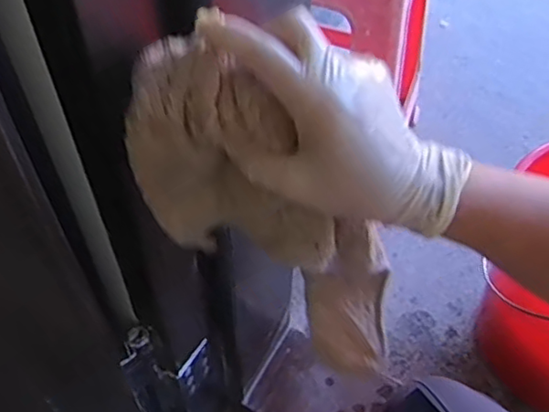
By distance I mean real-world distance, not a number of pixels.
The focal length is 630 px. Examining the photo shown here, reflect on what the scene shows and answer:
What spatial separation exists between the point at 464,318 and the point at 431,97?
1.684 ft

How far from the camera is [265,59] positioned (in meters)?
0.31

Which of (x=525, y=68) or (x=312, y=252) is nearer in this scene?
(x=312, y=252)

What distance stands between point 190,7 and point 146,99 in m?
0.08

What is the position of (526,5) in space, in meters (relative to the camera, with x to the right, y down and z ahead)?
(0.642, -0.512, 1.559)

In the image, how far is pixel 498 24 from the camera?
1521mm

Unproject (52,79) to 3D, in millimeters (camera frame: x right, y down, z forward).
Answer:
(-132, -76, 381)

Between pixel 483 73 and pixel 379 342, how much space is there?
111.2 centimetres

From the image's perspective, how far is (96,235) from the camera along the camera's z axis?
50.8 cm

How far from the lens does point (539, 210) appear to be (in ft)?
1.16

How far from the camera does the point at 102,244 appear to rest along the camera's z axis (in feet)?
1.71

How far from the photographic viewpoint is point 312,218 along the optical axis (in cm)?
36.2

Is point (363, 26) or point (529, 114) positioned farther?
point (529, 114)

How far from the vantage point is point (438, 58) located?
142.8 cm

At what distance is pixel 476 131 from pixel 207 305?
2.768ft

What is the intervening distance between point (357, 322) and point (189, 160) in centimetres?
17.8

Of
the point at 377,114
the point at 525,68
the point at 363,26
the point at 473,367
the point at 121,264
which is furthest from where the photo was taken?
the point at 525,68

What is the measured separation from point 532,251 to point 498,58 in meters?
1.22

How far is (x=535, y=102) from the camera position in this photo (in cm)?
135.4

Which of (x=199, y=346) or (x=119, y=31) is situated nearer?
(x=119, y=31)

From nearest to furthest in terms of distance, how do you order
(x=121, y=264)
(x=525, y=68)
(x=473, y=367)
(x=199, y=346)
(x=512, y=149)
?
1. (x=121, y=264)
2. (x=199, y=346)
3. (x=473, y=367)
4. (x=512, y=149)
5. (x=525, y=68)

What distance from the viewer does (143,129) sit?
1.119 feet

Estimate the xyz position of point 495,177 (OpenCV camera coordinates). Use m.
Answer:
(0.129, -0.017, 0.359)
